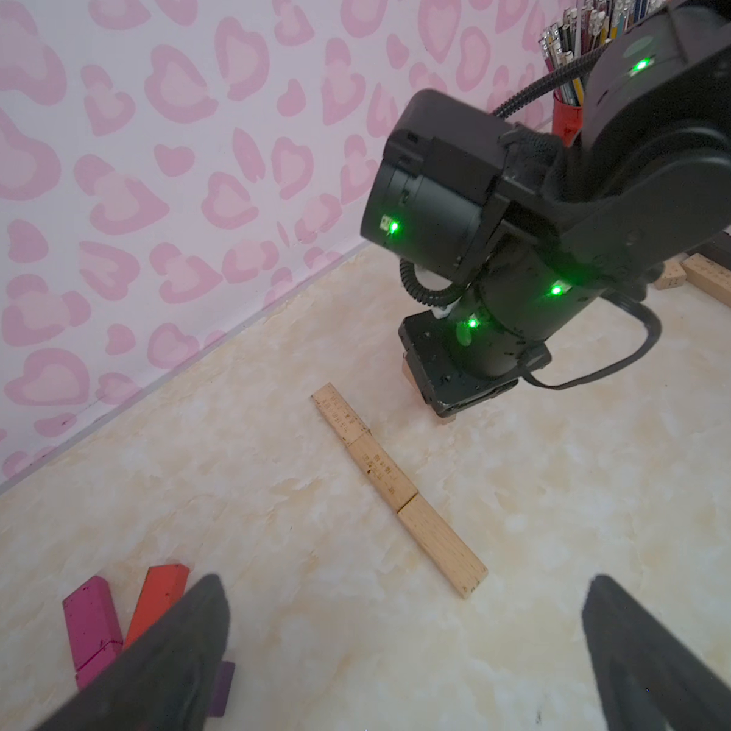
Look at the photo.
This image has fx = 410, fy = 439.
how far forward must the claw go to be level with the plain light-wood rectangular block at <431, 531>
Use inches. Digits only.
6.5
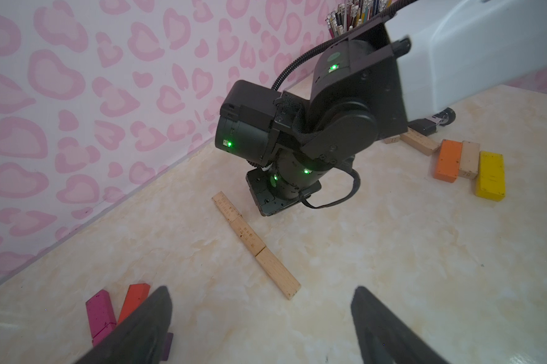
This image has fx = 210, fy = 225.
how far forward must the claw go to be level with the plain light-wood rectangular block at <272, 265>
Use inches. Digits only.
6.5
